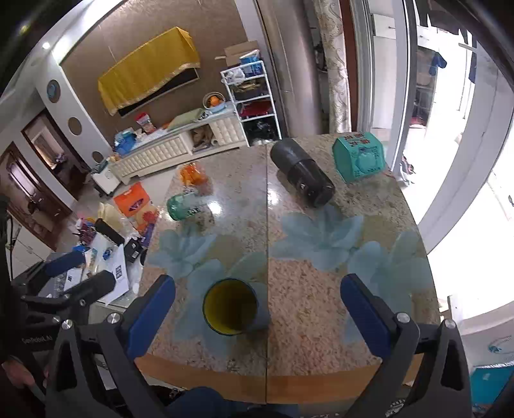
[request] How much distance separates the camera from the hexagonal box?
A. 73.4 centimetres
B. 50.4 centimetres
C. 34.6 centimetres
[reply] C.
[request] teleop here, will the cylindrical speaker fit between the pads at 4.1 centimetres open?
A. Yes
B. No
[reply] B.
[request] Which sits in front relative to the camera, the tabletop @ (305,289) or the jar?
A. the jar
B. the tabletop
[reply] B.
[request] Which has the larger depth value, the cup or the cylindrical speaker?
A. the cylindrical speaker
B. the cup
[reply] A.
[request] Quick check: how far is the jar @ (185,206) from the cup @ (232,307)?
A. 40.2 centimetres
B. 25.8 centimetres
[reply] B.
